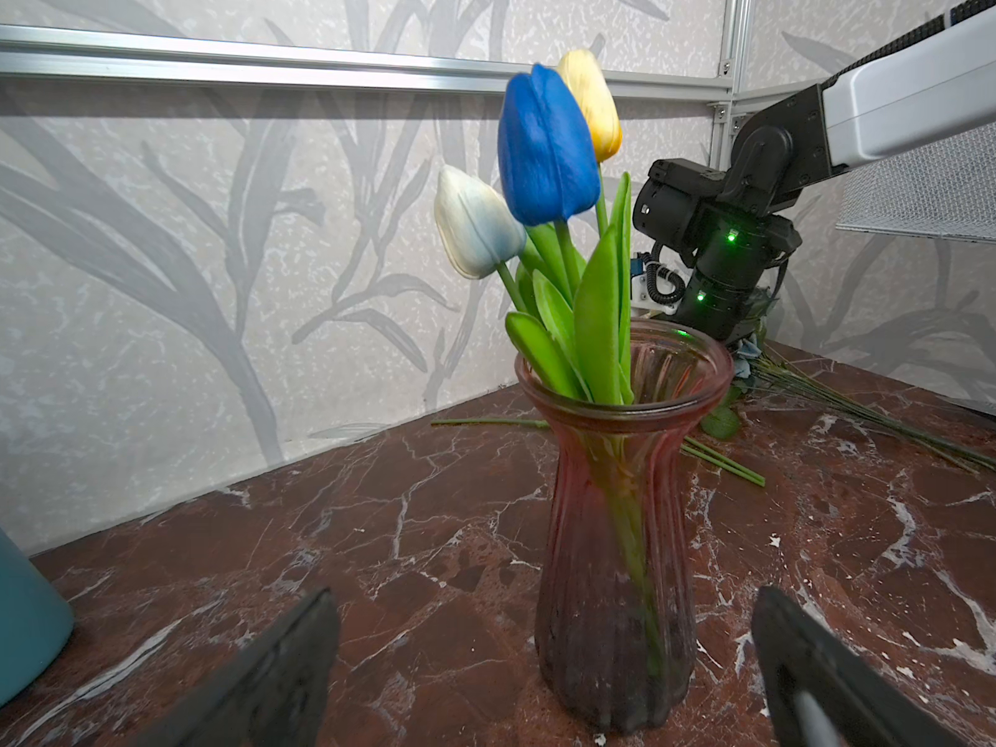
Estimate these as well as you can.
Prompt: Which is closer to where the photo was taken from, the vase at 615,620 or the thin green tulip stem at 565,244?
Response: the thin green tulip stem

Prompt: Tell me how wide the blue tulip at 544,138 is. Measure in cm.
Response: 2.8 centimetres

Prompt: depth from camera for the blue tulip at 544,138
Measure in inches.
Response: 4.6 inches

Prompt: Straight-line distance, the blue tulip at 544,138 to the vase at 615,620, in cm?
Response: 21.5 centimetres

